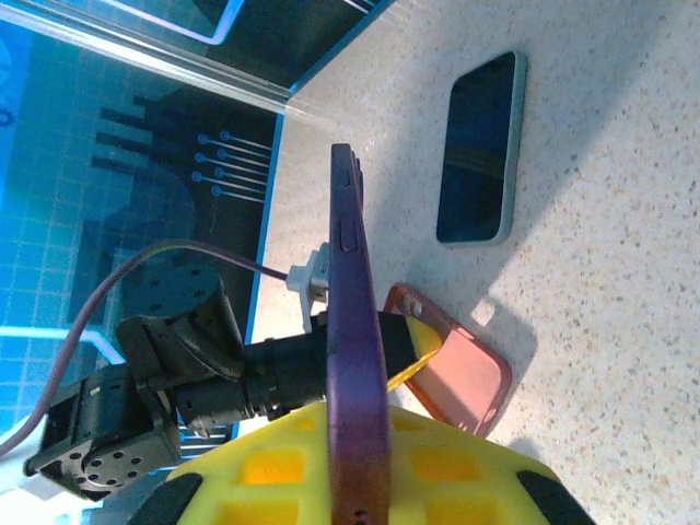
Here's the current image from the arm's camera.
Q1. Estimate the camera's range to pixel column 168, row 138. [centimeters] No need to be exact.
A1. 78

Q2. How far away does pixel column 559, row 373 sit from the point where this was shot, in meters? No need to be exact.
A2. 0.26

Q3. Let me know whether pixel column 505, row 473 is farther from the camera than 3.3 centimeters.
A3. Yep

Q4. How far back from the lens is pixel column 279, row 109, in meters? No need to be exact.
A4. 0.85

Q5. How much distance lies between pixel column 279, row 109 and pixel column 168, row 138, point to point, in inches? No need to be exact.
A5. 9

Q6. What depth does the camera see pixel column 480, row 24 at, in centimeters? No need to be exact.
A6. 37

